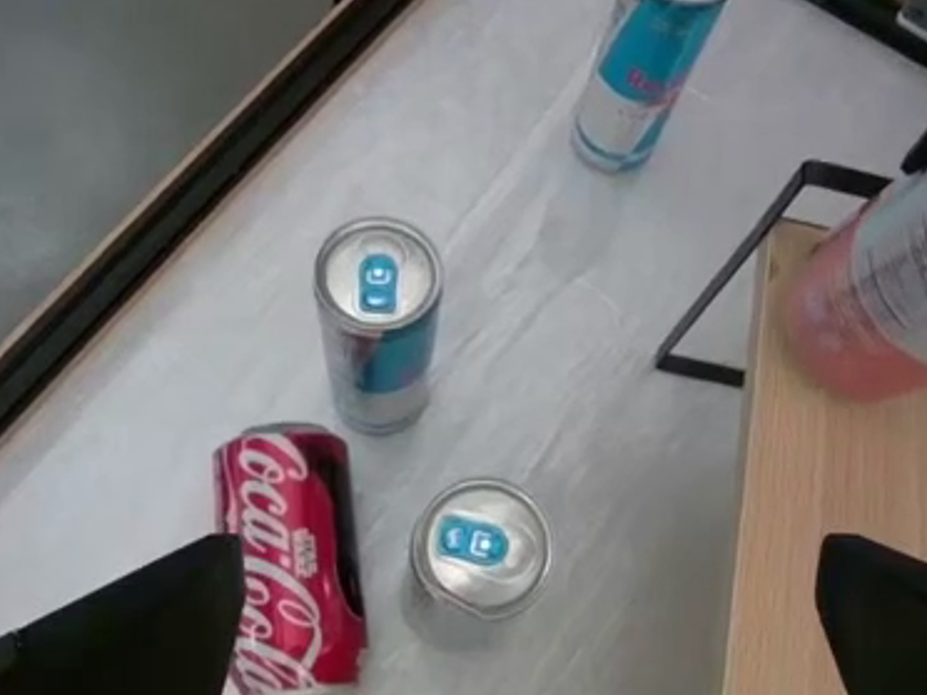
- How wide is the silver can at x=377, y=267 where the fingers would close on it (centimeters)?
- Roughly 4.7 centimeters
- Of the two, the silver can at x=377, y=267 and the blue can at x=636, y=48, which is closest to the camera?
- The silver can
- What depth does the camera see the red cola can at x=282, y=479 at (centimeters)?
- Roughly 36.2 centimeters
